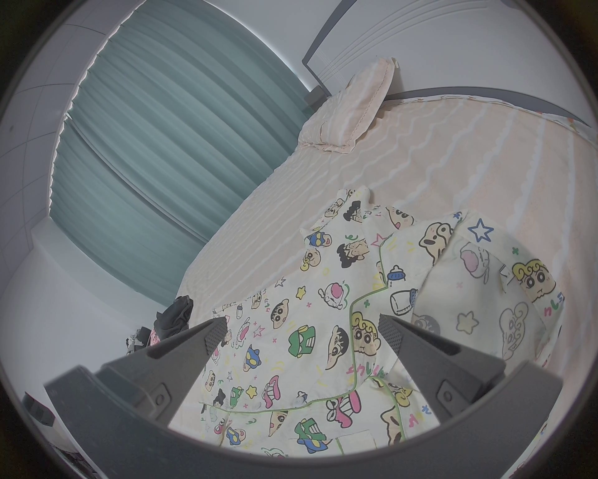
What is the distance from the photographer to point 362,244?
0.229 m

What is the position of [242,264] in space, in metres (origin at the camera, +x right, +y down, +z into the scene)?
(-0.185, 0.081, 0.513)

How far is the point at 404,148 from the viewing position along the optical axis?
0.293 meters

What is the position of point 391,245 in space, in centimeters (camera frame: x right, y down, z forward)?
(11.0, 0.7, 17.4)

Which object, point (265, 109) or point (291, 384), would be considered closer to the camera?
point (291, 384)

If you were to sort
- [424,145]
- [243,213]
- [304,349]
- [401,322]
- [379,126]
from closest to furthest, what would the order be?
1. [401,322]
2. [304,349]
3. [424,145]
4. [379,126]
5. [243,213]

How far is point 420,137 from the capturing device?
0.270 metres

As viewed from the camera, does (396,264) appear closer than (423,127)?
Yes

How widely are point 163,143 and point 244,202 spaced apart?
975mm

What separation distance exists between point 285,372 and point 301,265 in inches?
7.18

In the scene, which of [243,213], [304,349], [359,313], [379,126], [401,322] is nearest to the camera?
[401,322]

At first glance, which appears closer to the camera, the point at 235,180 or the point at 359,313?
the point at 359,313

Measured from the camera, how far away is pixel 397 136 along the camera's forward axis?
33.2cm

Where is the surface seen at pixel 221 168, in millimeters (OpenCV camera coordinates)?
(-674, -628, 1267)

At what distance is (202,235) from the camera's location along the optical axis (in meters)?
1.533

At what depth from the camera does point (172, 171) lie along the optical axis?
1.151m

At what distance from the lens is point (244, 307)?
33.9 cm

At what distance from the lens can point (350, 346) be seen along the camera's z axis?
152mm

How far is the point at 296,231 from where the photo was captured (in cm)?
39.8

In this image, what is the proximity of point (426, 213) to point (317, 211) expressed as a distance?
236mm

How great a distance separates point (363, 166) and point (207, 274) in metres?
0.826

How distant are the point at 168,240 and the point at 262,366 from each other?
5.986 feet

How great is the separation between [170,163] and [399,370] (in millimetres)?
1777
